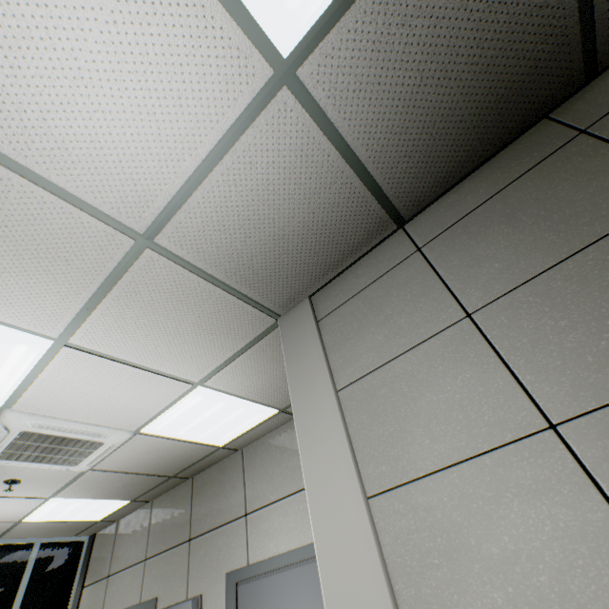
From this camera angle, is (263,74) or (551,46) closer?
(263,74)

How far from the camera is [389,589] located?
1.05 m

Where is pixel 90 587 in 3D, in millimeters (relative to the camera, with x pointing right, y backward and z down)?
(-3182, -4535, 4216)

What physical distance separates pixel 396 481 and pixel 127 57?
1.84 m

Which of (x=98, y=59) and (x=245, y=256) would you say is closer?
(x=98, y=59)

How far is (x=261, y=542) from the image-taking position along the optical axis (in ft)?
9.68

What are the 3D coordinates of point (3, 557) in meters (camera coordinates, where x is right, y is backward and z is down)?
(-4.35, -4.40, 3.65)

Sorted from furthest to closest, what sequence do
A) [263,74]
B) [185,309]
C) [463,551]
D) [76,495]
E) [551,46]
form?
[76,495], [185,309], [551,46], [263,74], [463,551]

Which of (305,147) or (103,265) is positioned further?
(103,265)

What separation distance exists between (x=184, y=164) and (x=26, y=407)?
7.79 feet

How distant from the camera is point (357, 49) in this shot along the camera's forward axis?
115cm

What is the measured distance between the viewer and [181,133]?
1.24m

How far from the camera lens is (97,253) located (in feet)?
5.07

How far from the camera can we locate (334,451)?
1.41 metres

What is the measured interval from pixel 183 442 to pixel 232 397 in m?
1.04

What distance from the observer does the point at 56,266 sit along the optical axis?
1557 mm

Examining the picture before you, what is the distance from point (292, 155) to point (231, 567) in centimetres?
377

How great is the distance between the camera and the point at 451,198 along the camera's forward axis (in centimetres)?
165

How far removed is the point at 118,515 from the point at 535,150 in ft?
21.2

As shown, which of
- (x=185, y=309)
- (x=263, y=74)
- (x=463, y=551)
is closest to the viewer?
(x=463, y=551)

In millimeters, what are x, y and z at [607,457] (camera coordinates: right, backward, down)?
(865, -869, 436)

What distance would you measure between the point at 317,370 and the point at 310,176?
1.01 metres

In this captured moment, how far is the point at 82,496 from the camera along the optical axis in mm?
3848
